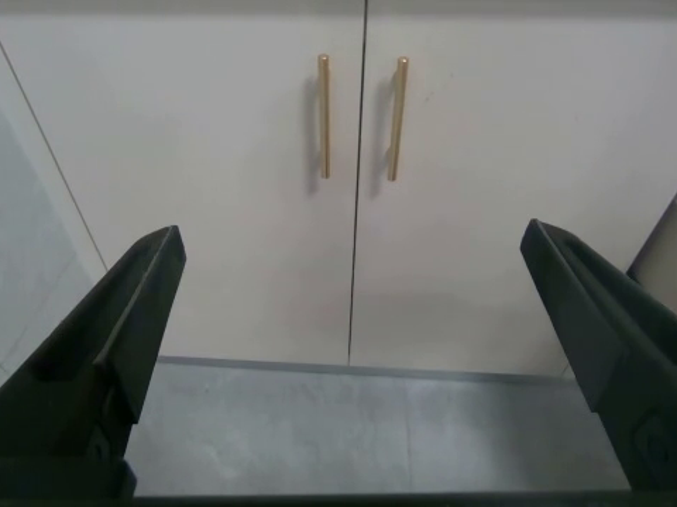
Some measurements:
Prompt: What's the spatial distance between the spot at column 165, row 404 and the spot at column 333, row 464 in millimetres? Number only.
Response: 360

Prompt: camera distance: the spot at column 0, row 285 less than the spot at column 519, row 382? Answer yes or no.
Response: yes

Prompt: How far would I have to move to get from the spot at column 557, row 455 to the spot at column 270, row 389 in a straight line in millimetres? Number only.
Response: 575

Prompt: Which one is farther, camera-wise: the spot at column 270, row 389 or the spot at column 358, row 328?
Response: spot at column 270, row 389

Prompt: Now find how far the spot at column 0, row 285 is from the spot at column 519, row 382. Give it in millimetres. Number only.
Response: 945

